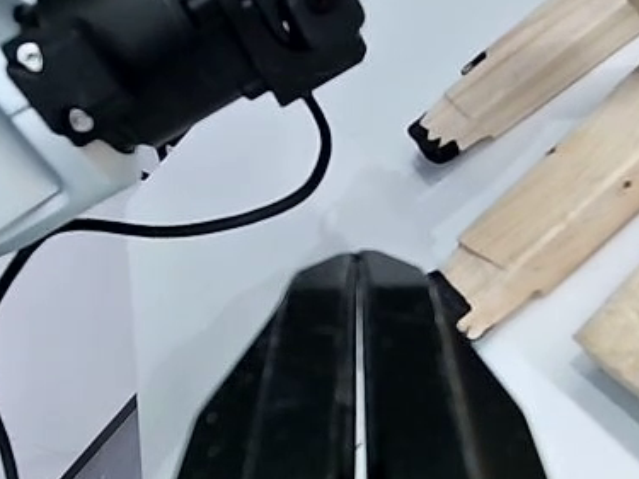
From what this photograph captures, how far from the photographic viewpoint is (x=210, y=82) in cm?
14.0

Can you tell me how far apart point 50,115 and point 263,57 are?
5.3 cm

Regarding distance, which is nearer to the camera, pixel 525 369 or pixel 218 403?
pixel 218 403

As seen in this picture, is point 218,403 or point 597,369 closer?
point 218,403

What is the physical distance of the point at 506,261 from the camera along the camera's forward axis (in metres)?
0.174

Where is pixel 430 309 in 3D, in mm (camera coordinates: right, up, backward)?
(17, -11, -77)

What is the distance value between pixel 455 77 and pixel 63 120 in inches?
9.14

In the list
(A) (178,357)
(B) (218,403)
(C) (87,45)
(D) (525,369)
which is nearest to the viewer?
(B) (218,403)

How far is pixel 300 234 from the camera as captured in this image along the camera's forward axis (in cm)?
32.2

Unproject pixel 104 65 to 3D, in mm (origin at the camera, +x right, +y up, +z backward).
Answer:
(-51, 41, -126)

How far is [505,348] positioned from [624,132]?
8.3cm

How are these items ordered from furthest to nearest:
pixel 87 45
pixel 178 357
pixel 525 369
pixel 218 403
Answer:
pixel 178 357 > pixel 525 369 > pixel 87 45 > pixel 218 403

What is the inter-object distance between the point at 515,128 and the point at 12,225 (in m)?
0.203

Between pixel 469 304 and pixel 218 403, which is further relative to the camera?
pixel 469 304

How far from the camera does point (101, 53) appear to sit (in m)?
0.127

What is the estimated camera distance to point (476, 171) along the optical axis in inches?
9.39

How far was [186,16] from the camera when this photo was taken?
0.419ft

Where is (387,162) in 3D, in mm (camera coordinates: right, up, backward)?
(40, 45, -300)

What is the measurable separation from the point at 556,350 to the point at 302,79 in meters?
0.113

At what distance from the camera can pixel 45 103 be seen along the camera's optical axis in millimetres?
126

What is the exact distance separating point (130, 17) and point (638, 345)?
0.147m

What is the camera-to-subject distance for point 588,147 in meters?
0.177

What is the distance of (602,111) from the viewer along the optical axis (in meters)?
0.182
